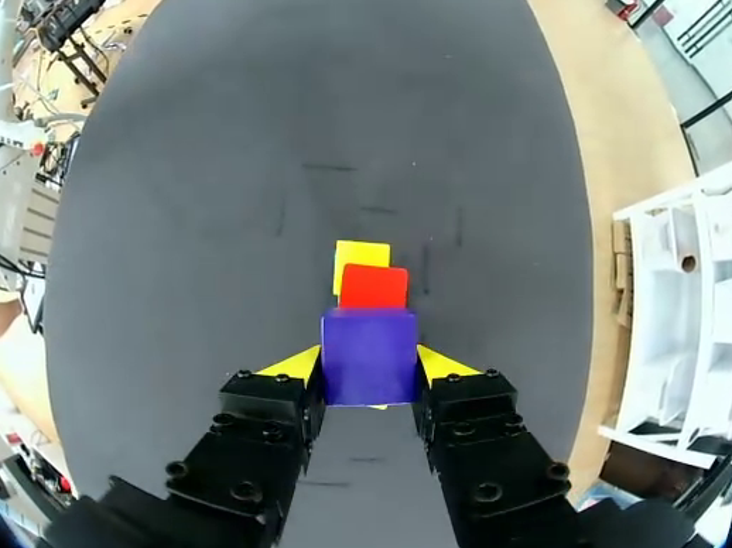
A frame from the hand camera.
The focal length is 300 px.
Operator: How far off is the surface at (211, 243) from whoever took this picture?
Robot: Approx. 244 millimetres
Operator: Give the depth of the surface at (523, 175) relative to the camera.
Robot: Approx. 271 millimetres
Operator: Please report the distance between the lens and the surface at (211, 89).
Robot: Approx. 255 millimetres
Operator: Find the depth of the surface at (527, 257).
Robot: Approx. 263 millimetres
Operator: Compute the depth of the surface at (296, 167) in camera coordinates.
Robot: Approx. 255 millimetres
Operator: Please report the distance between the lens and the surface at (361, 117).
Robot: Approx. 264 millimetres
